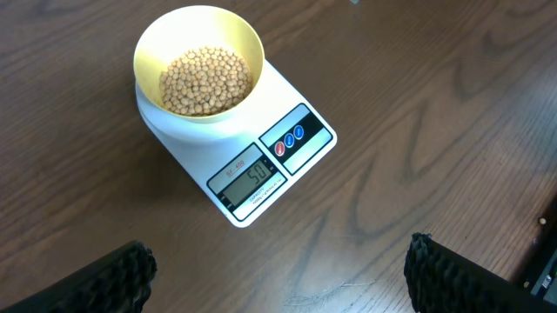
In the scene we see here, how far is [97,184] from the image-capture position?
0.991 ft

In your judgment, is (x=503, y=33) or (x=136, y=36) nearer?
(x=136, y=36)

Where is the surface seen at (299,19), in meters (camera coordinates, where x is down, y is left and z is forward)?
(-0.189, -0.025, 0.385)

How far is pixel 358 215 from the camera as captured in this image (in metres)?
0.32

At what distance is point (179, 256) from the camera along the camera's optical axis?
11.38 inches

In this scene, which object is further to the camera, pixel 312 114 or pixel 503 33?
pixel 503 33

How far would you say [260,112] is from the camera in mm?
317

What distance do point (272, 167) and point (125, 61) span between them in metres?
0.23

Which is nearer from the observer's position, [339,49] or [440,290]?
[440,290]

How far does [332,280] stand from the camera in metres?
0.29

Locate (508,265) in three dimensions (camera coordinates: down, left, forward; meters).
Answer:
(0.122, -0.256, 0.314)

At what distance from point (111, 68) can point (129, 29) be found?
0.06 m

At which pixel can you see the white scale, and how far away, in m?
(291, 97), 0.326 m

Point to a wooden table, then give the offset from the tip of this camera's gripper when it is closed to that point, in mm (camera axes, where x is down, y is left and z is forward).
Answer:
(435, 104), offset (-102, -202, 271)

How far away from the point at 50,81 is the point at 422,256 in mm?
418

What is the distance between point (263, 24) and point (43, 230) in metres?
0.35

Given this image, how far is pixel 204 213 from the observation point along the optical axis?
0.30 metres

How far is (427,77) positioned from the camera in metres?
0.38

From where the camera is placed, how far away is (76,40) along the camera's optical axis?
13.69 inches
